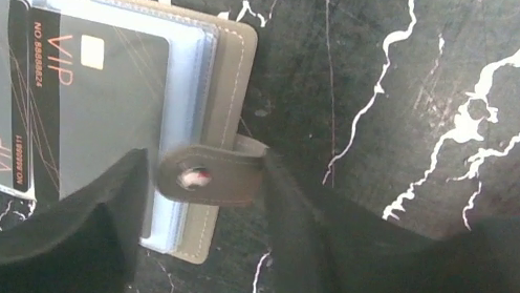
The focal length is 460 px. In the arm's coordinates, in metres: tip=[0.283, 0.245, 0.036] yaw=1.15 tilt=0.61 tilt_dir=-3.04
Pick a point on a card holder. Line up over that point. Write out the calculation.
Card holder: pixel (226, 79)
Going straight down, the gripper lands at: (204, 158)
Offset right in the image ≈ 0.003 m
Offset up in the image ≈ 0.022 m
Image right, in the arm's axes = (cos(yaw), sin(yaw)) = (cos(1.15), sin(1.15)) = (0.408, 0.913)
Image up, in the arm's axes = (-sin(yaw), cos(yaw)) = (-0.913, 0.408)
Move = offset right × image right + offset up × image up = 0.003 × (0.408, 0.913) + 0.022 × (-0.913, 0.408) = (-0.019, 0.012) m
New position = tip + move = (0.283, 0.245) + (-0.019, 0.012) = (0.264, 0.257) m
Length of the move = √((-0.019)² + 0.012²) = 0.022 m
Lined up already (within 0.02 m)? 0.022 ≥ 0.02, so no
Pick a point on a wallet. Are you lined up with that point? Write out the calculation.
Wallet: pixel (53, 71)
Going straight down, the gripper lands at: (204, 158)
Offset right in the image ≈ -0.059 m
Offset up in the image ≈ 0.022 m
Image right, in the arm's axes = (cos(yaw), sin(yaw)) = (cos(1.15), sin(1.15)) = (0.408, 0.913)
Image up, in the arm's axes = (-sin(yaw), cos(yaw)) = (-0.913, 0.408)
Move = offset right × image right + offset up × image up = -0.059 × (0.408, 0.913) + 0.022 × (-0.913, 0.408) = (-0.044, -0.045) m
New position = tip + move = (0.283, 0.245) + (-0.044, -0.045) = (0.239, 0.200) m
Length of the move = √((-0.044)² + (-0.045)²) = 0.063 m
Lined up (within 0.02 m)? 0.063 ≥ 0.02, so no
